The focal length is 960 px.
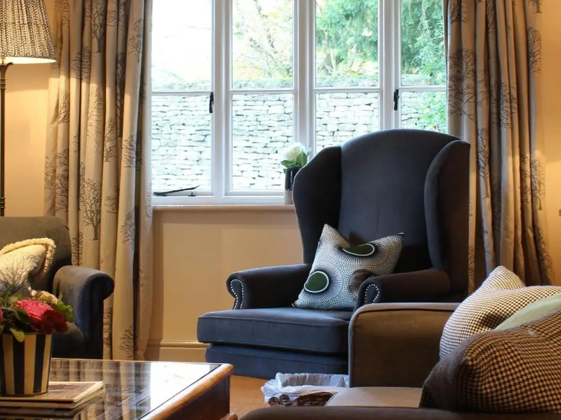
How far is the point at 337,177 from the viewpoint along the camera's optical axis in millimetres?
4490

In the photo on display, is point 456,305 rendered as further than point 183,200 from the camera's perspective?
No

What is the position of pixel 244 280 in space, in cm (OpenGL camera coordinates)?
(-15, -29, -401)

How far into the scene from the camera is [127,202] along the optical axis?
4948mm

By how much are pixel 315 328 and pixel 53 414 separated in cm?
154

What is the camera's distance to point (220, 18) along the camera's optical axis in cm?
529

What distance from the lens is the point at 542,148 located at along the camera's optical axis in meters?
4.78

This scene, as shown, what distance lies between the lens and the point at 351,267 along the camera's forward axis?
3.98 metres

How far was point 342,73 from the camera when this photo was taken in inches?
206

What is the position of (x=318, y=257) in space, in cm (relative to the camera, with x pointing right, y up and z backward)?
(16, -20, -413)

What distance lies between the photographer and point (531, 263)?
4763mm

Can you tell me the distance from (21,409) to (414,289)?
1824mm

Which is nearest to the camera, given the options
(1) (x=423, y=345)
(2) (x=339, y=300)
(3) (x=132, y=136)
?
(1) (x=423, y=345)

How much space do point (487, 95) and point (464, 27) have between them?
36cm

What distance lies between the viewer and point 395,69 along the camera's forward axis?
5196 millimetres

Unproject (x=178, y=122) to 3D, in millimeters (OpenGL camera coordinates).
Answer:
(-569, 489, -5351)

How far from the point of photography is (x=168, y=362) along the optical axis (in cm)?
306

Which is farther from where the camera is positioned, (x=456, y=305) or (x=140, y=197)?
(x=140, y=197)

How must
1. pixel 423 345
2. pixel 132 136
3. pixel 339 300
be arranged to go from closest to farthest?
pixel 423 345
pixel 339 300
pixel 132 136

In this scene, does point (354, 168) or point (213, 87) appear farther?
point (213, 87)

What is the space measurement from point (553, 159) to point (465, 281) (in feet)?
4.14

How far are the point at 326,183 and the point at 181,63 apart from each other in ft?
4.47

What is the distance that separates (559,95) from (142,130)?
84.9 inches
